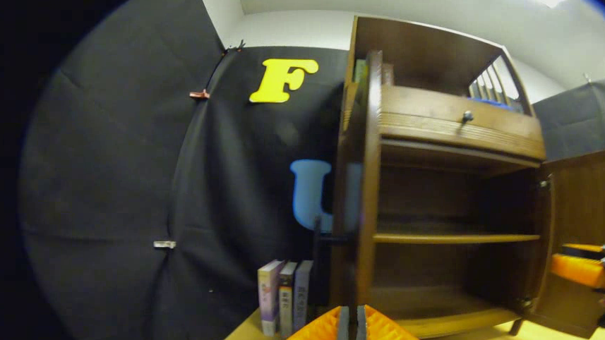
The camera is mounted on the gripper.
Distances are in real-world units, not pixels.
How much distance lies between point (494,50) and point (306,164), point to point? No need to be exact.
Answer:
958 mm
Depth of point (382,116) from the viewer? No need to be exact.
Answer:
460 mm
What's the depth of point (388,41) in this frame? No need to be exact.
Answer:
712 mm
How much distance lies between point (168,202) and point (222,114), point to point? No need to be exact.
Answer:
483 mm
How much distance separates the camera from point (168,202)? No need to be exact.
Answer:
805 mm
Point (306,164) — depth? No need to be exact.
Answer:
908 mm
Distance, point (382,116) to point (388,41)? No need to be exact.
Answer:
532 mm
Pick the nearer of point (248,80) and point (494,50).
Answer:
point (494,50)
